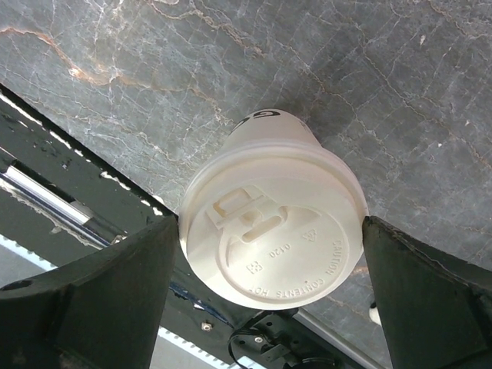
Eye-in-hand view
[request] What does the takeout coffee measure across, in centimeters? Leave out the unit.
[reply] 8.0
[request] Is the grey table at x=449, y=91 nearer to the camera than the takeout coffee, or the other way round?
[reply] takeout coffee
